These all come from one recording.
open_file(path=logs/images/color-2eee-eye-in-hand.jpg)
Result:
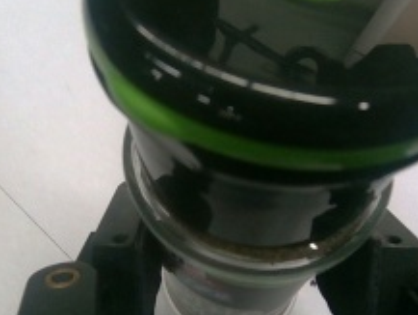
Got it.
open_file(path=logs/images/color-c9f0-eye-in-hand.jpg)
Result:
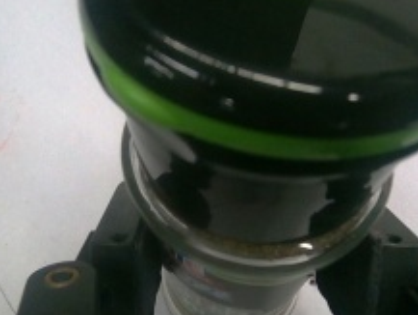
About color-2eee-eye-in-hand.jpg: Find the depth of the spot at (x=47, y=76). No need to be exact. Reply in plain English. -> Somewhere near 204 mm.
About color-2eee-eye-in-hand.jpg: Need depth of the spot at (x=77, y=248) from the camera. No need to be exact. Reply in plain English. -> Around 154 mm.
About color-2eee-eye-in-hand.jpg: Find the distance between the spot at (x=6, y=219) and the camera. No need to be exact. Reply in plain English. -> 161 mm.
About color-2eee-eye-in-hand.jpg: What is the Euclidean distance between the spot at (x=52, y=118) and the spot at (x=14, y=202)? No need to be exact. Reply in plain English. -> Somewhere around 43 mm.
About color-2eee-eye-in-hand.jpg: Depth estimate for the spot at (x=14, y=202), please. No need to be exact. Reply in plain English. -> Close to 165 mm.
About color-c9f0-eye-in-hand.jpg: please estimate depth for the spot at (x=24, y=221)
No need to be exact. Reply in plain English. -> The spot at (x=24, y=221) sits about 140 mm away.
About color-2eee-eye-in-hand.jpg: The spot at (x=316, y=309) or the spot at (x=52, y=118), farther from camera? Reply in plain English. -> Looks like the spot at (x=52, y=118).
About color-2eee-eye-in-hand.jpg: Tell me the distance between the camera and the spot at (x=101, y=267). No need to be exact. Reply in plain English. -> Estimated at 69 mm.
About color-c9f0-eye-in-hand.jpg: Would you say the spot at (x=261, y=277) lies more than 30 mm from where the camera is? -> Yep
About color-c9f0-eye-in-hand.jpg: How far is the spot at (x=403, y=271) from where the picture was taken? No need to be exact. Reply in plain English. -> Looks like 70 mm.
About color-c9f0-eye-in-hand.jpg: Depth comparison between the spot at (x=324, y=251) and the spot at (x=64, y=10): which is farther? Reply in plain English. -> The spot at (x=64, y=10) is further away.
